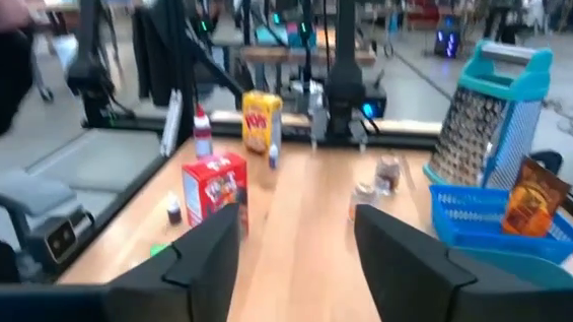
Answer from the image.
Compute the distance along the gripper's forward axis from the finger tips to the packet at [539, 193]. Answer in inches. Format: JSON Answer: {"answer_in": 10.5}
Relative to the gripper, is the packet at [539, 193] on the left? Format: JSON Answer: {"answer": false}
